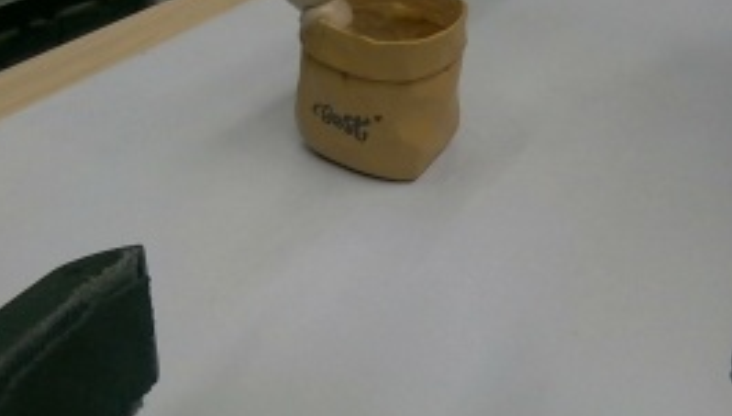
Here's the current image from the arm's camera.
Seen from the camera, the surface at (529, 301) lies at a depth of 25 centimeters.
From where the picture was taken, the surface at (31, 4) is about 165 centimeters away.
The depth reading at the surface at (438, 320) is 24 centimeters.
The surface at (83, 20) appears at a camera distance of 201 centimeters.
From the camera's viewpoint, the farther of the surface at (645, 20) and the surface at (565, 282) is the surface at (645, 20).
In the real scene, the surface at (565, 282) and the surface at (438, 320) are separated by 6 centimeters, point to point.
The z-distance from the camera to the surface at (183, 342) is 23 centimeters.
